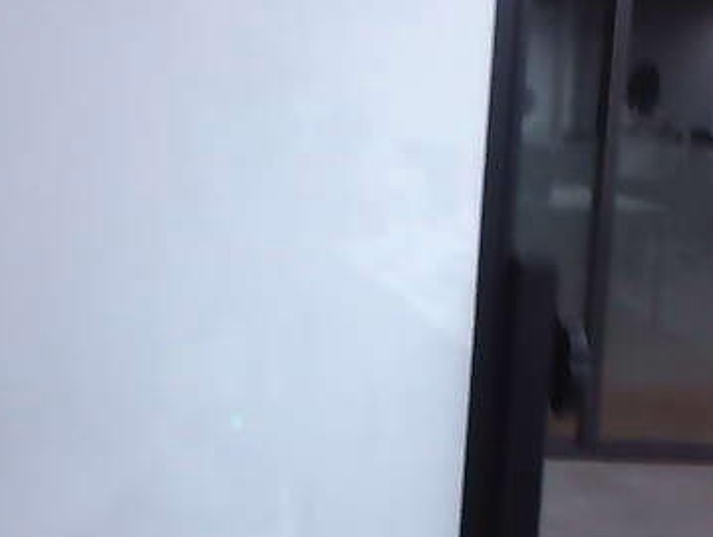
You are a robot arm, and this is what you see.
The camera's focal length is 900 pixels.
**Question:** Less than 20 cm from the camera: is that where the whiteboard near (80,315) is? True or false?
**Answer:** False

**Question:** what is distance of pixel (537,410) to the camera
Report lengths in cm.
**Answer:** 43.2

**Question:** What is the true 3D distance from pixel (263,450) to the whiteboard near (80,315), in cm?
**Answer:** 10.8

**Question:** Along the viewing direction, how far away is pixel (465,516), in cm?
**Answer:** 45.1

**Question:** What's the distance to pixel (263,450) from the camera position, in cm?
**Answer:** 44.0

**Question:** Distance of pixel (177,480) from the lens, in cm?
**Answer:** 43.9

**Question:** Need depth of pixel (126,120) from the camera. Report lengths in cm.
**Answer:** 40.9

